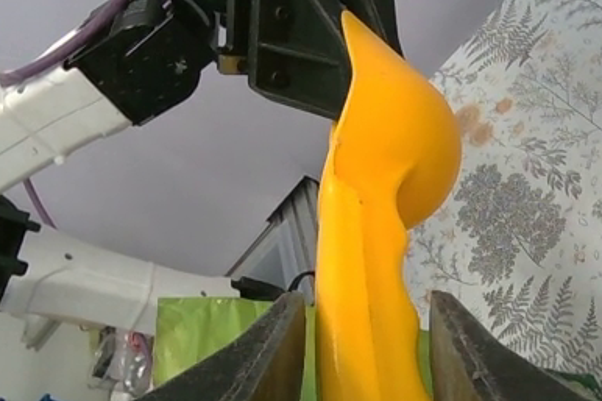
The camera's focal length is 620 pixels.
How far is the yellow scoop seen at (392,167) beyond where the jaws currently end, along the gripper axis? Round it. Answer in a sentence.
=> The remaining forward travel before the fingers are even with the yellow scoop seen at (392,167) is 5 cm.
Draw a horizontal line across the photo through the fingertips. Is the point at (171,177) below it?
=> No.
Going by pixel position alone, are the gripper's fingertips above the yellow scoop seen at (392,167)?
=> No.
